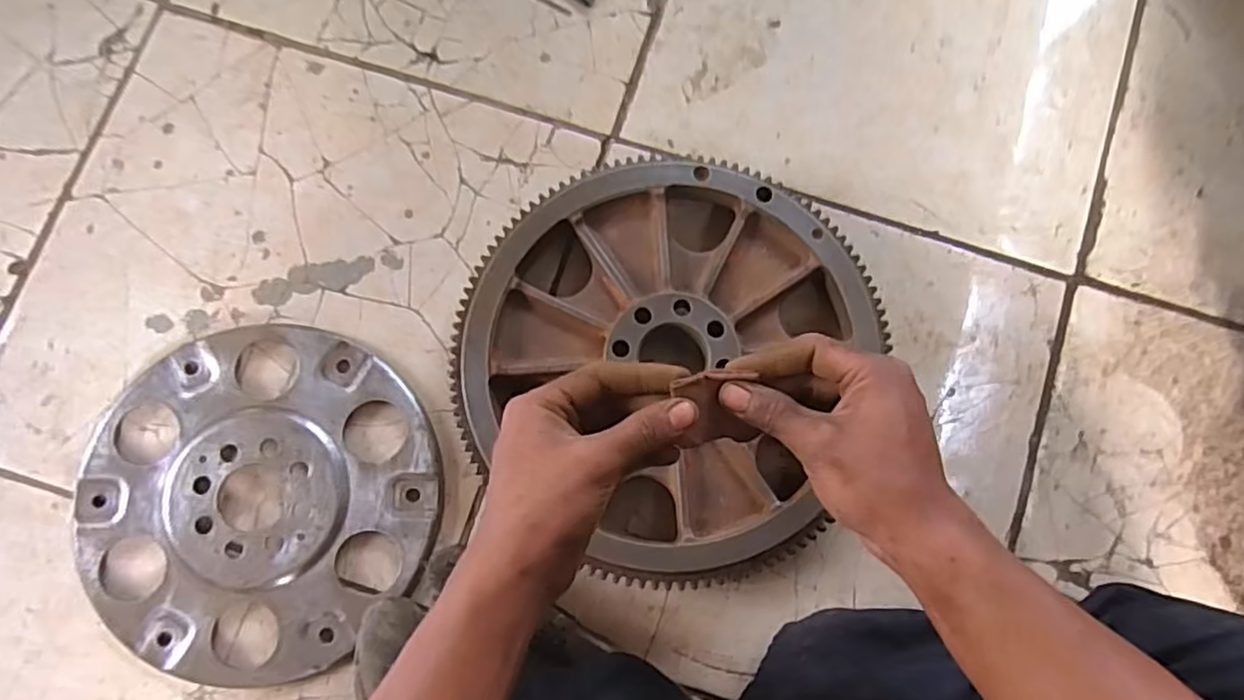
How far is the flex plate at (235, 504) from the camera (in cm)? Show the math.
Edges: (73, 504), (442, 504)
Physical size ≈ 28.2 cm
Size in the image = 442 - 73 = 369 px
Focal length ≈ 660 px
Depth = focal length * physical size / size in the image = 660 * 28.2 / 369 = 50.4 cm
